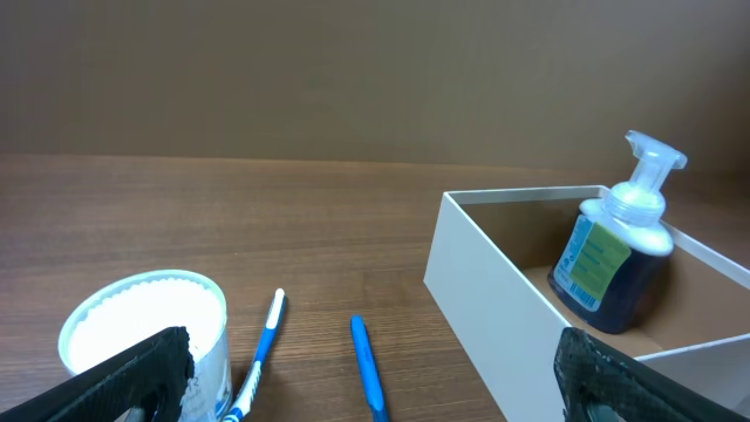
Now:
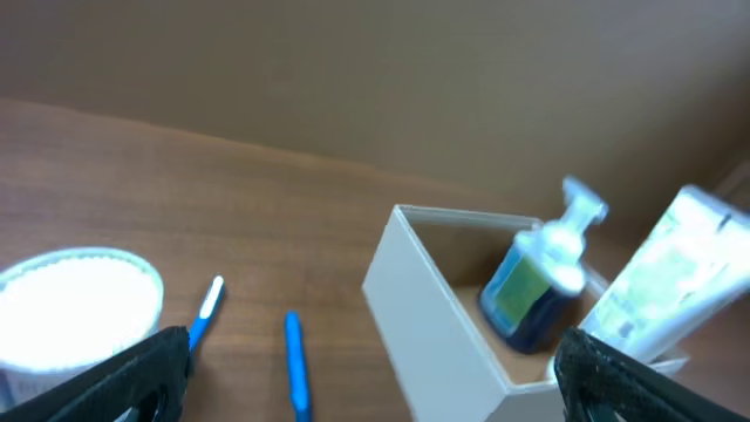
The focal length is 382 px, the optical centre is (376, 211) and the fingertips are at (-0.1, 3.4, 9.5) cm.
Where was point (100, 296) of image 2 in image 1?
[169, 314]
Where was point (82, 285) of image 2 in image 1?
[152, 306]
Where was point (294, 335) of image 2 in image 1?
[361, 337]
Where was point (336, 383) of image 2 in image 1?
[410, 382]
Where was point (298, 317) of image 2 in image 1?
[362, 319]
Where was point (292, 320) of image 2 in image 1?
[357, 323]
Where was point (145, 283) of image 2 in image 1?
[209, 298]
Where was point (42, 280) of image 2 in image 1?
[117, 306]
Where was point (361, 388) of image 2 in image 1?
[437, 384]
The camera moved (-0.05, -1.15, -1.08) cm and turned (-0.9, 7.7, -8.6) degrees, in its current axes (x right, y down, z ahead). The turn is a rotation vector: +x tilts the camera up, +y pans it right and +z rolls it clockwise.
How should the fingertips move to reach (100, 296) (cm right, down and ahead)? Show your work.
In image 1: (169, 314)
Lens distortion: small
Corrected for the turn = (169, 314) rotated by (0.9, -7.7, 8.6) degrees = (84, 278)
Parallax in y = 278 - 296 = -18 px
Pixels from centre = 278 - 211 = 67 px
Depth = (focal length · move down - pixels from centre · move ahead) / parallax = (382 · (-1.15) - 67 · (-1.08)) / (-18) = (-439.3 - (-72.36)) / (-18) = -366.94 / (-18) = 20.4 cm
Right of the camera ≈ -14.9 cm
Down from the camera ≈ 4.6 cm
Offset = (right, down, depth) - fingertips = (-14.9, 4.6, 20.4) - (-0.1, 3.4, 9.5) = (-14.8, 1.2, 10.9) cm
If I closed now, would that point be between the fingertips? no
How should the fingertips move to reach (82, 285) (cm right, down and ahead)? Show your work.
In image 1: (152, 306)
Lens distortion: small
Corrected for the turn = (152, 306) rotated by (0.9, -7.7, 8.6) degrees = (65, 267)
Parallax in y = 267 - 285 = -18 px
Pixels from centre = 267 - 211 = 56 px
Depth = (focal length · move down - pixels from centre · move ahead) / parallax = (382 · (-1.15) - 56 · (-1.08)) / (-18) = (-439.3 - (-60.48)) / (-18) = -378.82 / (-18) = 21.0 cm
Right of the camera ≈ -16.4 cm
Down from the camera ≈ 4.1 cm
Offset = (right, down, depth) - fingertips = (-16.4, 4.1, 21.0) - (-0.1, 3.4, 9.5) = (-16.3, 0.7, 11.5) cm
If I closed now, would that point be between the fingertips? no
